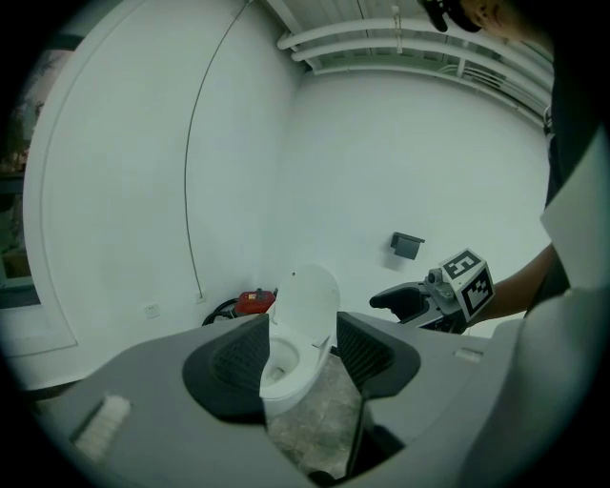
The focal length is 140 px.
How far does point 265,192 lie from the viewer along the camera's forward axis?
3.857ft

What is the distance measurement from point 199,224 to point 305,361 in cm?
93.1

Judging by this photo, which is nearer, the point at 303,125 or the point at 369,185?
the point at 369,185

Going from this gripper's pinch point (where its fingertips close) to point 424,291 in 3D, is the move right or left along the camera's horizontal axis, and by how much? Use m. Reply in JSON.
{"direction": "right", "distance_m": 0.199}

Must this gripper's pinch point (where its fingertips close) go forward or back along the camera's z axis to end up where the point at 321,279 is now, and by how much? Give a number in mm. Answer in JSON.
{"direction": "forward", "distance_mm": 635}

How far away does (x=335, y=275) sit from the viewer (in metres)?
1.04

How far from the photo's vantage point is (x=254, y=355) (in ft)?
0.24

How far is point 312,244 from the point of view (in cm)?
110.2

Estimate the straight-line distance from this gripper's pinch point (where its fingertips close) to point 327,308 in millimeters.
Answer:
664

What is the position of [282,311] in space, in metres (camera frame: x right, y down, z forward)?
(-0.133, 0.392, 0.787)

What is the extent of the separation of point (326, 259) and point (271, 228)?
56.1cm

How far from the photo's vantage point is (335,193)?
1000 mm

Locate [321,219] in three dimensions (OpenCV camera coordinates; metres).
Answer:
(0.121, -0.182, 1.057)

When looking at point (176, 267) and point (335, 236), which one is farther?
point (335, 236)

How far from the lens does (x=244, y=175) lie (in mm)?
937

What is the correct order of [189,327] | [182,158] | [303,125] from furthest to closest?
[303,125], [189,327], [182,158]

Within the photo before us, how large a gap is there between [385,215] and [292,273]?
705mm

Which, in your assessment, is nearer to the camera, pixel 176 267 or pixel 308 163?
pixel 176 267

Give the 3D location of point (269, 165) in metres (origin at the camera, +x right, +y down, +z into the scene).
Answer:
(-0.309, -0.674, 1.122)

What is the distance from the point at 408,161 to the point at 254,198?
45.87 inches

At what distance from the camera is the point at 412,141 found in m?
0.74

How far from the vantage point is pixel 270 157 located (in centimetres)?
110.0

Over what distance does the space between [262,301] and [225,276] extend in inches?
13.70

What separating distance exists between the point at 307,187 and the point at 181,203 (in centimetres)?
85.5

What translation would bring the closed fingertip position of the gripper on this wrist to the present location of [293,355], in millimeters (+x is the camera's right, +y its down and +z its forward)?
(-77, 569, 576)

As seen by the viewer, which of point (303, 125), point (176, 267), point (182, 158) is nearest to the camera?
point (182, 158)

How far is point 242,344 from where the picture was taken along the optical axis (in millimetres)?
63
